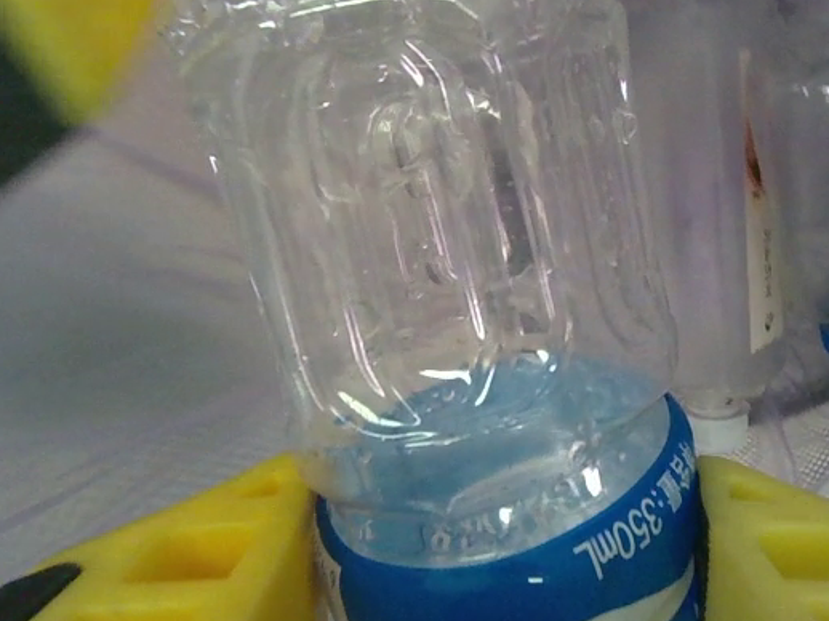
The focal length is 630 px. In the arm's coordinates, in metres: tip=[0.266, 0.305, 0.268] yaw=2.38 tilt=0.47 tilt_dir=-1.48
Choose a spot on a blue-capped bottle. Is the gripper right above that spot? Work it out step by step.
Blue-capped bottle: pixel (447, 437)
Spot straight below the gripper: (505, 493)
Offset right in the image ≈ -0.002 m
Offset up in the image ≈ 0.016 m
Image right, in the arm's axes = (cos(yaw), sin(yaw)) = (cos(2.38), sin(2.38)) = (-0.724, 0.690)
Image up, in the arm's axes = (-sin(yaw), cos(yaw)) = (-0.690, -0.724)
Move = offset right * image right + offset up * image up = -0.002 * (-0.724, 0.690) + 0.016 * (-0.690, -0.724) = (-0.010, -0.013) m
New position = tip + move = (0.266, 0.305) + (-0.010, -0.013) = (0.256, 0.292) m
Length of the move = sqrt((-0.010)^2 + (-0.013)^2) = 0.016 m
Lined up (within 0.02 m)? 0.016 < 0.02, so yes
